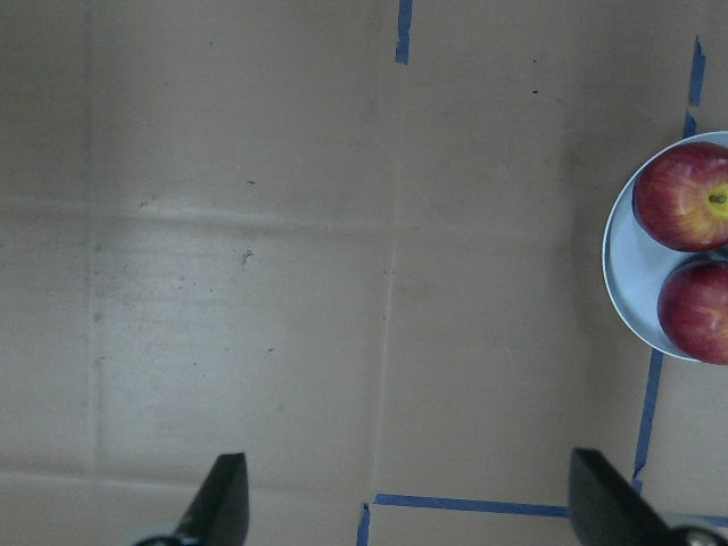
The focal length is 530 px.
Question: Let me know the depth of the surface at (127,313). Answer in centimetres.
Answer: 44.6 centimetres

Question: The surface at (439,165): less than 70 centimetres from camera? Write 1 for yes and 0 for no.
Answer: 1

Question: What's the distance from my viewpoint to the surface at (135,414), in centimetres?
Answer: 45.7 centimetres

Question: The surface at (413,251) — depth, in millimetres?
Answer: 436 millimetres

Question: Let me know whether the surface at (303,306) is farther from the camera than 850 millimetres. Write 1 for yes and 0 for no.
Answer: 0

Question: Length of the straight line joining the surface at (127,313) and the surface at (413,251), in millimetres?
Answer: 246 millimetres

